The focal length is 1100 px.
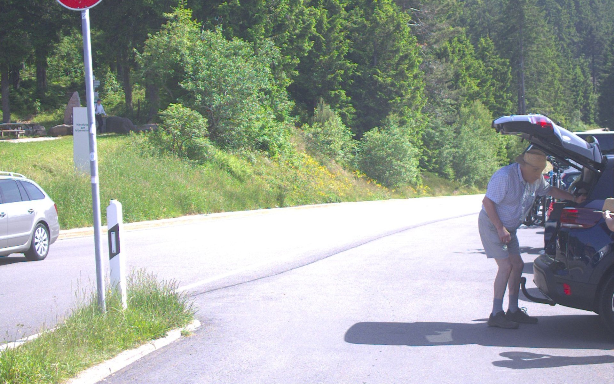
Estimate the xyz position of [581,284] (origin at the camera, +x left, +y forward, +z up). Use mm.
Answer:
(-2328, 9235, -801)

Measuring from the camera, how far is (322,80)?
7823 cm

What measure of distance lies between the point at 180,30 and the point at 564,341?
5193cm

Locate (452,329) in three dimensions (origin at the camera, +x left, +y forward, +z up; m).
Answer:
(-1.38, 10.26, -1.31)

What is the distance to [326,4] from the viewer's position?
258 feet

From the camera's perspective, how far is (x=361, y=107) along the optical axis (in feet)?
253

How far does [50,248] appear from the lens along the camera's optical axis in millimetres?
18313

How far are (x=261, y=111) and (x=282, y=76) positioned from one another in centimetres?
588

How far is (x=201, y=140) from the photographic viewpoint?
46.8 m

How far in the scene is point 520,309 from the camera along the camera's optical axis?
10398 millimetres

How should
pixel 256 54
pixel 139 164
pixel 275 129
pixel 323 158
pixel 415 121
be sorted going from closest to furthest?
pixel 139 164 < pixel 256 54 < pixel 275 129 < pixel 323 158 < pixel 415 121

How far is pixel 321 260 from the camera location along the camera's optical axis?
1756 cm

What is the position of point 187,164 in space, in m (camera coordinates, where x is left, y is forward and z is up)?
(4.76, 44.55, 0.96)

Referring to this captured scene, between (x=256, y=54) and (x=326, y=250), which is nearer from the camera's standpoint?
(x=326, y=250)

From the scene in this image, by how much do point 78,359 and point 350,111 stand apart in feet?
229

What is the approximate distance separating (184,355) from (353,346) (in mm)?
1456

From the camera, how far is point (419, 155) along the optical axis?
7277cm

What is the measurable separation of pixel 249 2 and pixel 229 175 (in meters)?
16.4

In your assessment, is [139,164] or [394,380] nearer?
[394,380]

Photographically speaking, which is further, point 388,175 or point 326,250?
point 388,175

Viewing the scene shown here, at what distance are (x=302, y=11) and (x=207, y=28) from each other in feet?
57.3

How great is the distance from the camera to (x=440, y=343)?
30.8 ft

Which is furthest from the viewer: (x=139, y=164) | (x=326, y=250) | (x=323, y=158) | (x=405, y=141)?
(x=405, y=141)
